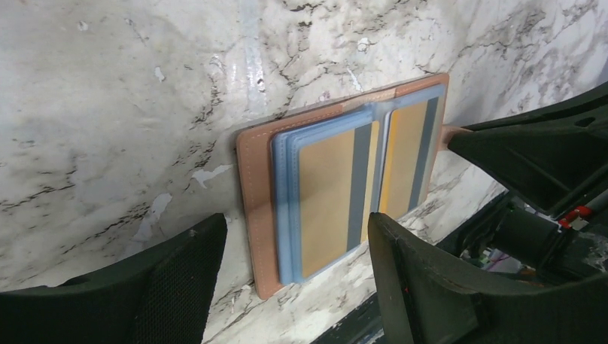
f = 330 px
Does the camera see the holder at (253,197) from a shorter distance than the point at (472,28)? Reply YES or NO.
YES
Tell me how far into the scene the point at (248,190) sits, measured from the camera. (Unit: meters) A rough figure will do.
0.15 m from the camera.
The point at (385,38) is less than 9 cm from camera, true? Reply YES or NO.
NO
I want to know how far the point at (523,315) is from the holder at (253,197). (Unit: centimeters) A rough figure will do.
Around 12 cm.
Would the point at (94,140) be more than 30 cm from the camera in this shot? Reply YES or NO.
NO
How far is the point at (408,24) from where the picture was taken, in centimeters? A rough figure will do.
Maybe 18 cm.
